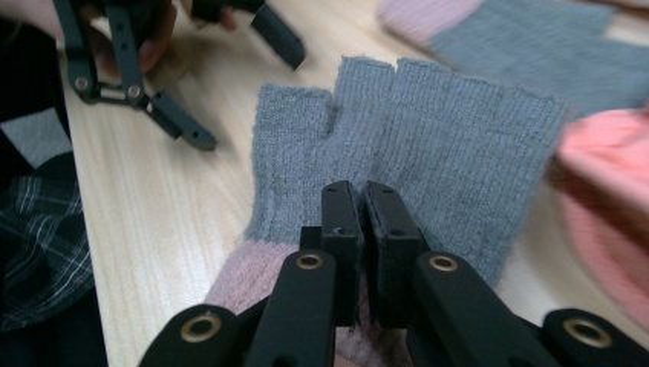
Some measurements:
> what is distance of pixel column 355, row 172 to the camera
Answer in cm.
Around 13.1 centimetres.
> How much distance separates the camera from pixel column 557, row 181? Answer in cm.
Estimated at 15.2 centimetres.
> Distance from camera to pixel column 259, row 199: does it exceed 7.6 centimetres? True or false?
True
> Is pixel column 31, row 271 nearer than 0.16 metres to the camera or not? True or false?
False
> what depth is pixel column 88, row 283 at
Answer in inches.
I'd say 9.5 inches.
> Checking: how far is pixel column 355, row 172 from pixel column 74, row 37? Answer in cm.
15.4 centimetres or so.
